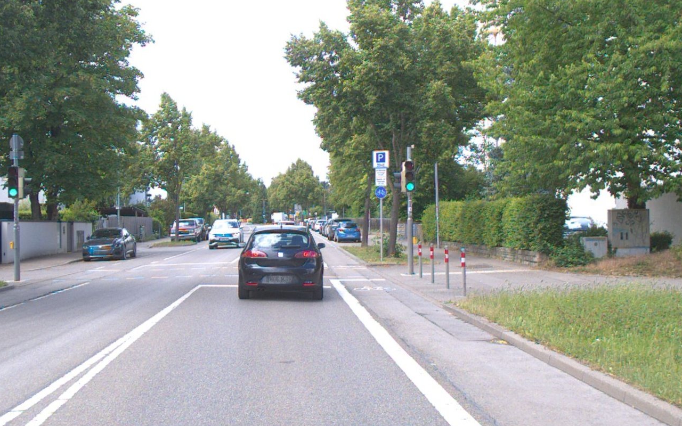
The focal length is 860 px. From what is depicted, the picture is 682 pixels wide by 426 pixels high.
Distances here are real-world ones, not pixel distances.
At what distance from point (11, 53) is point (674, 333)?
13412mm

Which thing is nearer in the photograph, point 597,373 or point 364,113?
point 597,373

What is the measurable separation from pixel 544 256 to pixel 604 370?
17.9 metres

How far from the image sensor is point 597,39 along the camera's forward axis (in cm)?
2288

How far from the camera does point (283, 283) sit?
1619 cm

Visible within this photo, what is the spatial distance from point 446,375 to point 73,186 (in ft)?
118

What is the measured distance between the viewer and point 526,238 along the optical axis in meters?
27.3

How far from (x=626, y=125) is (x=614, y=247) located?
441 cm

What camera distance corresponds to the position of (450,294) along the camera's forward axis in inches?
722

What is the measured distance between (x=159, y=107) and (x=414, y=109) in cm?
3352

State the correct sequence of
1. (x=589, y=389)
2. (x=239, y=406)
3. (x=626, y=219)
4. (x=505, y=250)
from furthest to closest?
(x=505, y=250), (x=626, y=219), (x=589, y=389), (x=239, y=406)

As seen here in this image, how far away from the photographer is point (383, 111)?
34.5 m

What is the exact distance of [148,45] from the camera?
4375 cm

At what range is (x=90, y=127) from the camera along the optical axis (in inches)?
1601

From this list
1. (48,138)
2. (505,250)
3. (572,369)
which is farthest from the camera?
(48,138)

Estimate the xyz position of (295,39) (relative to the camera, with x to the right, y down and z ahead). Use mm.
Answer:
(-1781, -6474, 33614)

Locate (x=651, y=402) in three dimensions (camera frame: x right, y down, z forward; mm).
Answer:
(2567, 1498, 7296)

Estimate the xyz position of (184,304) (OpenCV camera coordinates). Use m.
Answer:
(-2.94, 1.64, 15.99)

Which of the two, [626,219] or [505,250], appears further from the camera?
[505,250]

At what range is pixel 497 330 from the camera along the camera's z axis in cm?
1210

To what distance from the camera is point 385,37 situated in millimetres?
31498

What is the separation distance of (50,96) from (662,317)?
34.1m

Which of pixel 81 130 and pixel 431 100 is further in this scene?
pixel 81 130
